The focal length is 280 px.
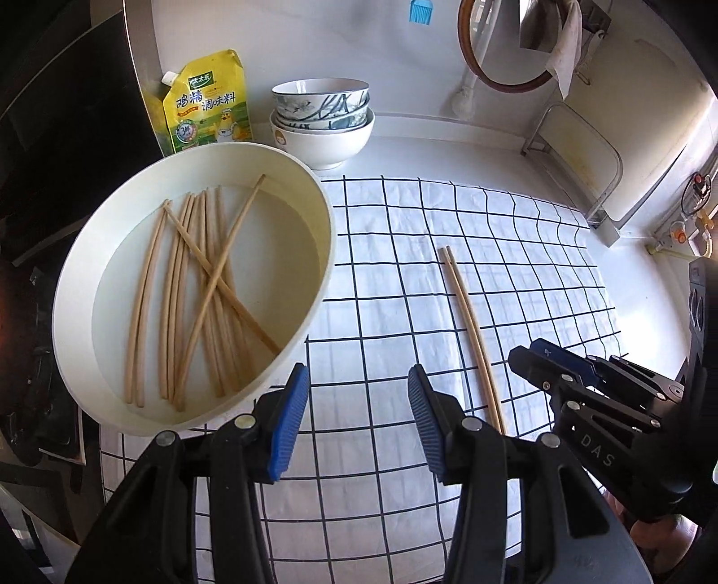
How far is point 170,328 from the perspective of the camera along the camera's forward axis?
0.197 meters

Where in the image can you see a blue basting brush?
(421,11)

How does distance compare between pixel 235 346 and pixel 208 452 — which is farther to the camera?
pixel 235 346

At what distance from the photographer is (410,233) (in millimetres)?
306

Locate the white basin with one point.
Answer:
(197, 418)

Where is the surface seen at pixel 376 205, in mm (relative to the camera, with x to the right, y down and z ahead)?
(21, -113, 311)

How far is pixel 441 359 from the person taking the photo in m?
0.240

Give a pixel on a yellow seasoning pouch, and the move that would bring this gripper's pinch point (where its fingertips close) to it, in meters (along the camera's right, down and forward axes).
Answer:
[208,105], offset (-0.215, -0.315, 0.144)

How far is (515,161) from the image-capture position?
0.445m

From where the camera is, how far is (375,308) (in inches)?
10.16

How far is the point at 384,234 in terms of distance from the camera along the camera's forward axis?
300 millimetres

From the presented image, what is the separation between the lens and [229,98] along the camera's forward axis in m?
0.277

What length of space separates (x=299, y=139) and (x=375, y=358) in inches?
9.92

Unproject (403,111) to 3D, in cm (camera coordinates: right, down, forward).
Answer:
(7.6, -32.3, 38.4)

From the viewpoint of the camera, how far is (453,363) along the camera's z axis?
240mm

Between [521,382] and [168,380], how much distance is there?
32.7cm

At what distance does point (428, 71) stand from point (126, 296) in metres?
0.514

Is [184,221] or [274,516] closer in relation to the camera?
[274,516]

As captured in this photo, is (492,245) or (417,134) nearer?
(492,245)

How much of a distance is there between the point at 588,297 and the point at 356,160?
40.1 cm
